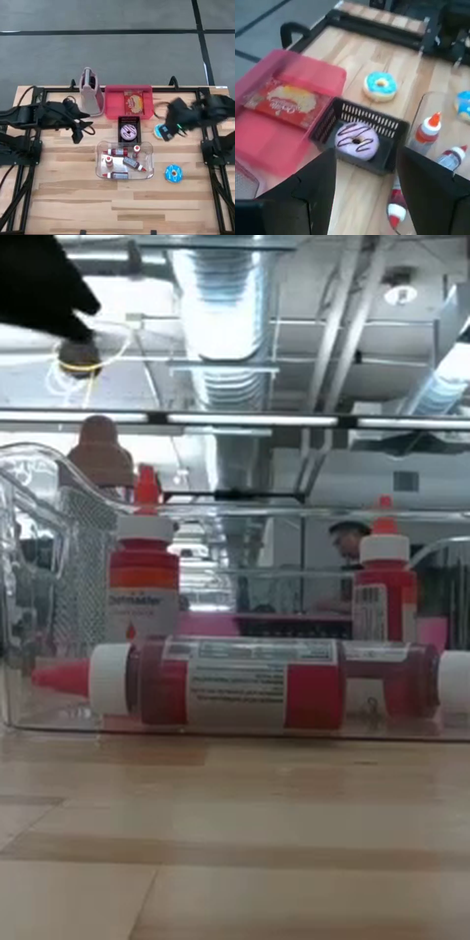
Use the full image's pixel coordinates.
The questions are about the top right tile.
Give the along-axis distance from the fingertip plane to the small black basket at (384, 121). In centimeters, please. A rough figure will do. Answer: 29
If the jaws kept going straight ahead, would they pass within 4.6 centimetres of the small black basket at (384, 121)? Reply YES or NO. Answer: NO
